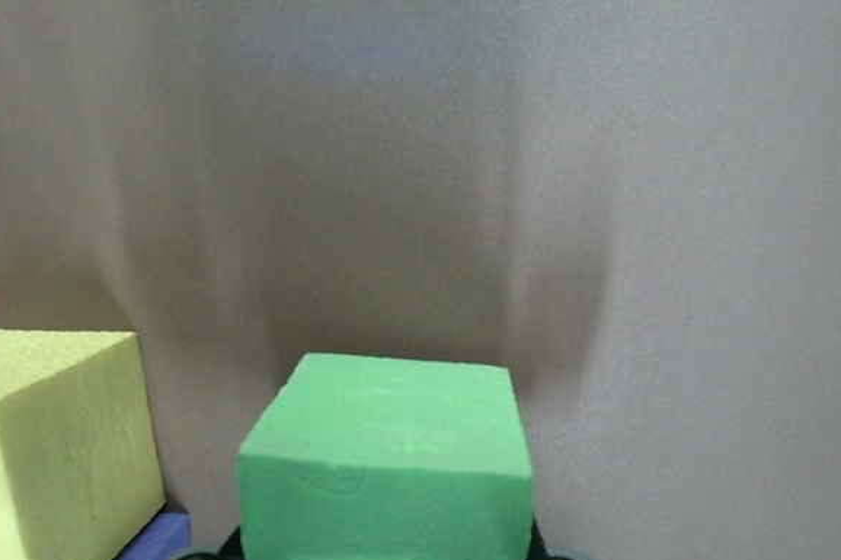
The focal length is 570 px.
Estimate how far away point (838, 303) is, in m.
0.163
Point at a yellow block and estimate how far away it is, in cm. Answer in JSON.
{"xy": [58, 460], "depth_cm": 14.8}
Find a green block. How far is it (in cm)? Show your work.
Location: (386, 473)
Opposite edges: (242, 508), (531, 508)
Apparent size = 531 - 242 = 289 px
Physical size ≈ 5.8 cm
Depth = focal length · physical size / apparent size = 570 · 5.8 / 289 = 11.4 cm
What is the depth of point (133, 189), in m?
0.170
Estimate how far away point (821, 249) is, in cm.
15.9
